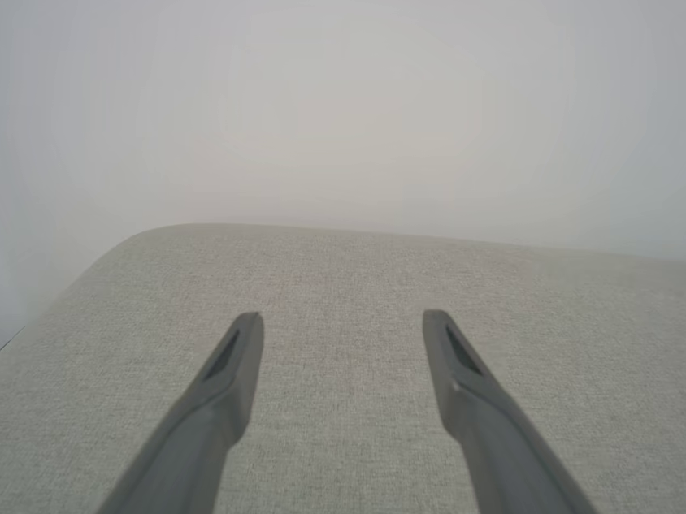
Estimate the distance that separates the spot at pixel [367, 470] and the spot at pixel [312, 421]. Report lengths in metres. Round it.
0.05 m.

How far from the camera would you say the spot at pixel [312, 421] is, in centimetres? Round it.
24 cm.

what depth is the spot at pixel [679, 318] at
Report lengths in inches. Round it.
14 in.

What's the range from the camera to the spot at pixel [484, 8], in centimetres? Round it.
52 cm.

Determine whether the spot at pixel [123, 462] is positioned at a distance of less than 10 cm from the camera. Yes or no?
No.

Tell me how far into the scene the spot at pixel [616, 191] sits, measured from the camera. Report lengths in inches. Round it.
25 in.

